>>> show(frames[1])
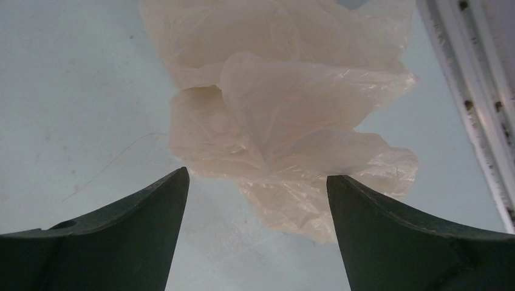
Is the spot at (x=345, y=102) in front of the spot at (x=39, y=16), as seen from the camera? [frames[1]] Yes
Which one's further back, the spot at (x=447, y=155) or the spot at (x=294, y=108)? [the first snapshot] The spot at (x=447, y=155)
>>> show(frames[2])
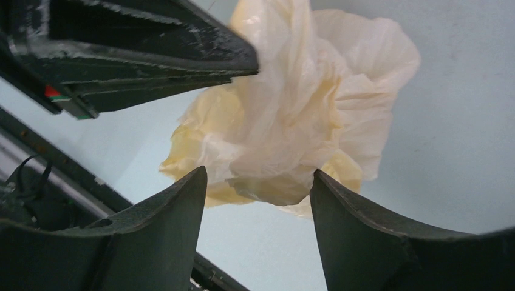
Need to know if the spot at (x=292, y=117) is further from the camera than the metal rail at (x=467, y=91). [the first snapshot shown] No
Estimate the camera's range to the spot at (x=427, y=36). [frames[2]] 38.9 centimetres
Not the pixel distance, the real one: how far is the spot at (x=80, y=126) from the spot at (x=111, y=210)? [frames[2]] 14.1 centimetres
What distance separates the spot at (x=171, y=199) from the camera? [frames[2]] 9.8 centimetres
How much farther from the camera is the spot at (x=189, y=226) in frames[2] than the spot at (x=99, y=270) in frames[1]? 4.5 centimetres
